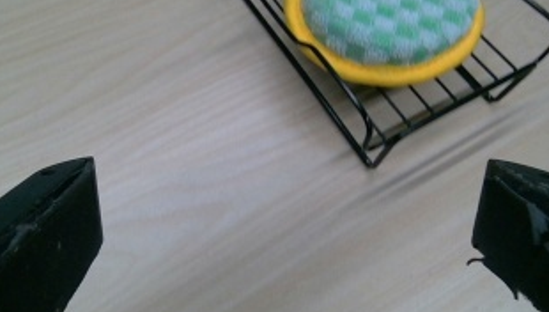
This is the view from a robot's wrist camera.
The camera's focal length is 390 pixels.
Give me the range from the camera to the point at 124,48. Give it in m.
0.270m
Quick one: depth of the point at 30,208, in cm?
6.5cm
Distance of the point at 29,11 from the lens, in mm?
279mm
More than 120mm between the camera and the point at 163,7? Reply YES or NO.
YES
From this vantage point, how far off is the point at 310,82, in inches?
10.5in
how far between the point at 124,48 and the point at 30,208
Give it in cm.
23.2cm
